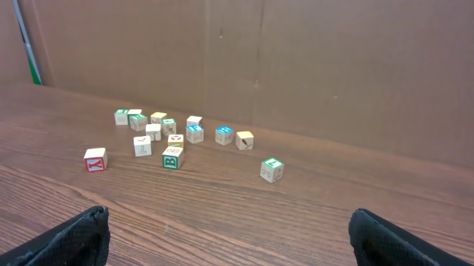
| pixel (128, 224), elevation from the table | 0.0 cm |
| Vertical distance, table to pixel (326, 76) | 15.4 cm |
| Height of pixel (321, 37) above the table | 23.6 cm |
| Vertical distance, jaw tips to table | 18.7 cm |
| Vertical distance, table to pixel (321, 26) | 25.8 cm |
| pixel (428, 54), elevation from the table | 22.3 cm |
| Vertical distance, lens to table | 25.8 cm |
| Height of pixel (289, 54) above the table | 19.4 cm |
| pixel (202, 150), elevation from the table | 0.0 cm |
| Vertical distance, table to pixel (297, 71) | 15.8 cm |
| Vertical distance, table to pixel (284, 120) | 2.8 cm |
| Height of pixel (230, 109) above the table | 3.1 cm |
